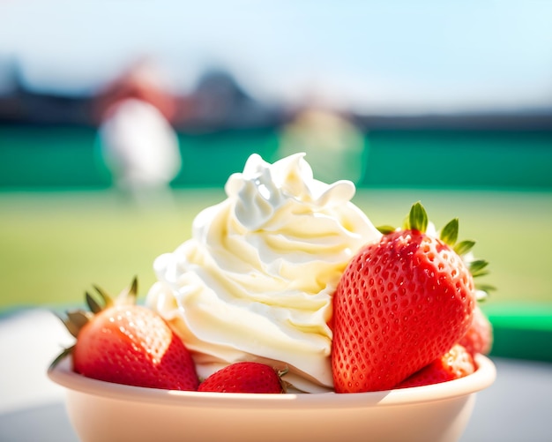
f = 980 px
From the camera, how far is the large red strawberry near (400, 305)? Give it in cm.
25.3 centimetres
Can you tell if the cream swirl near (264, 272) is closer to the camera than the bowl rim near (277, 400)?
Nope
How far away does the green strawberry leaves near (447, 238) sit from the point where this was shot? Give it in cm.
26.8 centimetres
